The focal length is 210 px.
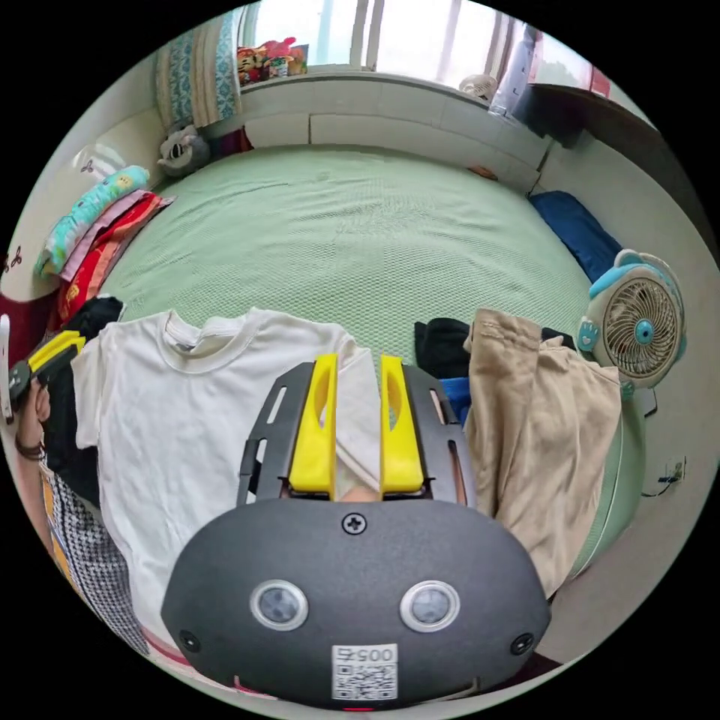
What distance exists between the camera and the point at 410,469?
64mm

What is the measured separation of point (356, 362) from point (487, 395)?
184mm

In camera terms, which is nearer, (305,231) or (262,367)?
(262,367)

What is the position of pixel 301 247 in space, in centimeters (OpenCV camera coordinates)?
(-12.2, -24.0, 37.5)

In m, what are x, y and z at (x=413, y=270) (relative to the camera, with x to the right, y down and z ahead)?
(0.097, -0.182, 0.367)

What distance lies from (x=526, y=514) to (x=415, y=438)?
171 millimetres

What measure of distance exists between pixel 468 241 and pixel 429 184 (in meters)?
0.409

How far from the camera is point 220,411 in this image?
0.253 meters

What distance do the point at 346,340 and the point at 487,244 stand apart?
48.7 cm

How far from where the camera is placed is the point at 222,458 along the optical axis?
0.232 m

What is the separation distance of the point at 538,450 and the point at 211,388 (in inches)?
15.58

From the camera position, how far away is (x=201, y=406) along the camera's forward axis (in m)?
0.252

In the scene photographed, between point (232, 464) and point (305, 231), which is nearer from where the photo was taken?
point (232, 464)

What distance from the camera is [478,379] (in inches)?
5.62

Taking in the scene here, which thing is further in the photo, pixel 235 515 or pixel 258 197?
pixel 258 197

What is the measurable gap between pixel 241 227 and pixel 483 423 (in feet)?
2.010

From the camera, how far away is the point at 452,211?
1.673 feet

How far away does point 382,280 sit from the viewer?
352 millimetres

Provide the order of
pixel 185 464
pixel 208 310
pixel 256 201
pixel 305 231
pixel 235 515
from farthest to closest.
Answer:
1. pixel 256 201
2. pixel 305 231
3. pixel 208 310
4. pixel 185 464
5. pixel 235 515

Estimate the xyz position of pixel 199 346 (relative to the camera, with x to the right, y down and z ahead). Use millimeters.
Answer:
(-257, -32, 271)

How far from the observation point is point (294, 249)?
14.67 inches

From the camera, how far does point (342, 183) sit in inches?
21.35

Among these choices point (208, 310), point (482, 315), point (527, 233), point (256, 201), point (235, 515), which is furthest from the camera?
point (527, 233)
